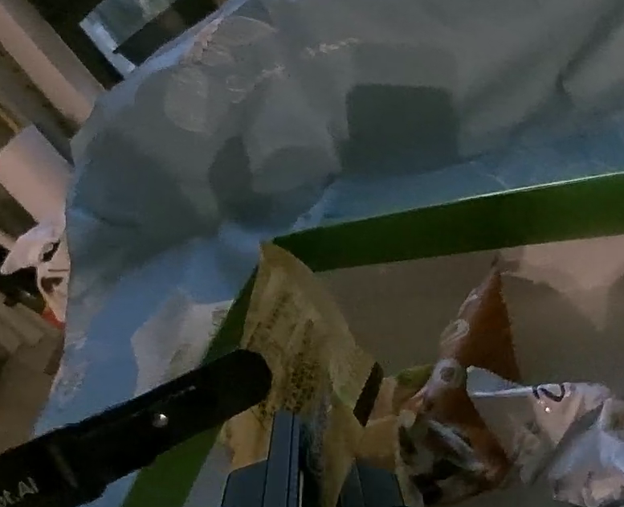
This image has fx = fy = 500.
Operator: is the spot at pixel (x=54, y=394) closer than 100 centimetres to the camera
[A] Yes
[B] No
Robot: A
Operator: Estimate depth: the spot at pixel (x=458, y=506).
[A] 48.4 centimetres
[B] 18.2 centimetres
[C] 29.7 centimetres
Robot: B
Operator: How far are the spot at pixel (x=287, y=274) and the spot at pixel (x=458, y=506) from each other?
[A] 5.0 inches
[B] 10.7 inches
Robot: A
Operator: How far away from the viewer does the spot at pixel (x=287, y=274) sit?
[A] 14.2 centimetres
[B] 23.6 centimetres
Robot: A
